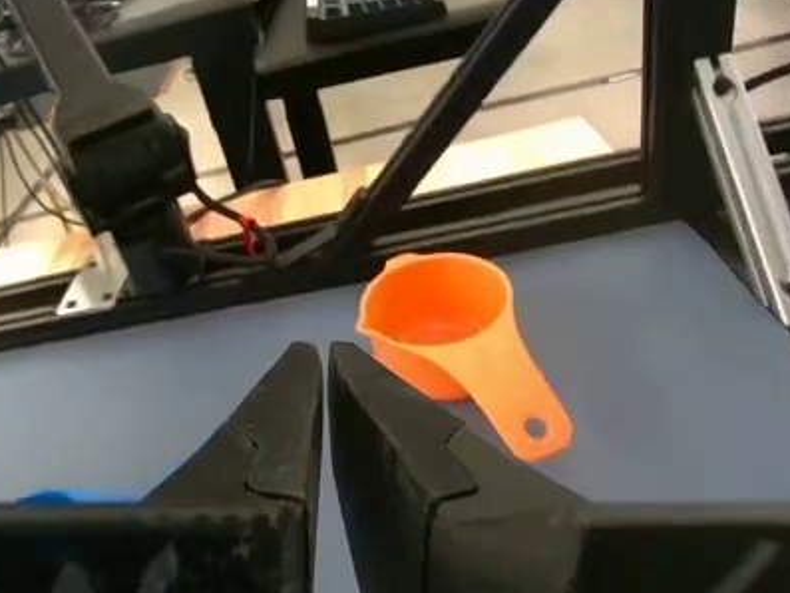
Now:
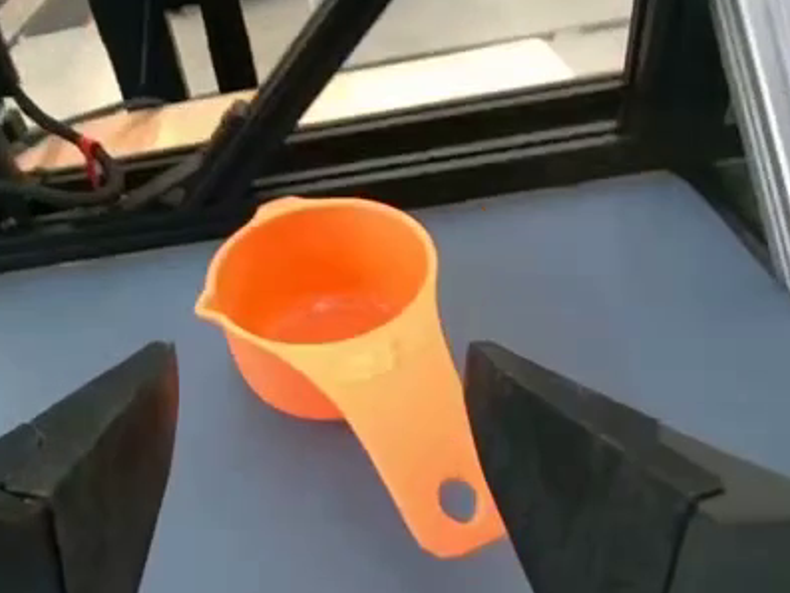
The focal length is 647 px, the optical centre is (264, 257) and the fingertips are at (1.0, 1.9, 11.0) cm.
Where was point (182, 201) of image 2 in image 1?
[320, 259]
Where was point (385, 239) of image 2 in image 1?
[475, 279]
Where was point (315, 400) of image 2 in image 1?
[442, 382]
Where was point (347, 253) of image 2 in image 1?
[449, 290]
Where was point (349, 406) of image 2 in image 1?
[466, 381]
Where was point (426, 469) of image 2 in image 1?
[516, 413]
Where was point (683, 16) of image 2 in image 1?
[676, 113]
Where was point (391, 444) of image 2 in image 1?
[493, 400]
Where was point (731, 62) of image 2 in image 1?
[709, 146]
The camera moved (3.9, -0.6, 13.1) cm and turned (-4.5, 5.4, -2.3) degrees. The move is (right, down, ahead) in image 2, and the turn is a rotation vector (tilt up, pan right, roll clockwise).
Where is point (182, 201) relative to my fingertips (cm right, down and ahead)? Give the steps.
Match in image 1: (320, 259)
Lens distortion: small
Without the rotation = (320, 259) rotated by (4.5, -5.4, 2.3) degrees = (260, 209)
Shift in x = 260 - 182 = 78 px
Pixels from centre = 260 - 264 = -4 px
Depth = (focal length * move right - pixels from centre * move ahead) / shift = (647 * 3.9 - (-4) * 13.1) / 78 = (2523.3 - (-52.4)) / 78 = 2575.7 / 78 = 33.0 cm
Right of the camera = (x - centre x) * depth / focal length = (182 - 264) * 33.0 / 647 = -4.2 cm
Down from the camera = (y - centre y) * depth / focal length = (201 - 257) * 33.0 / 647 = -2.9 cm
From the fingertips = (right, down, depth) - fingertips = (-4.2, -2.9, 33.0) - (1.0, 1.9, 11.0) = (-5.2, -4.8, 22.0) cm
Between the fingers? no
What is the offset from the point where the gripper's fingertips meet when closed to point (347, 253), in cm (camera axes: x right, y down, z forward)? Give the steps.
Match in image 1: (449, 290)
Lens distortion: small
Without the rotation = (449, 290) rotated by (4.5, -5.4, 2.3) degrees = (384, 245)
Shift in x = 384 - 347 = 37 px
Pixels from centre = 384 - 264 = 120 px
Depth = (focal length * move right - pixels from centre * move ahead) / shift = (647 * 3.9 - 120 * 13.1) / 37 = (2523.3 - 1572) / 37 = 951.3 / 37 = 25.7 cm
Right of the camera = (x - centre x) * depth / focal length = (347 - 264) * 25.7 / 647 = 3.3 cm
Down from the camera = (y - centre y) * depth / focal length = (253 - 257) * 25.7 / 647 = -0.2 cm
From the fingertips = (right, down, depth) - fingertips = (3.3, -0.2, 25.7) - (1.0, 1.9, 11.0) = (2.3, -2.1, 14.7) cm
Between the fingers? no
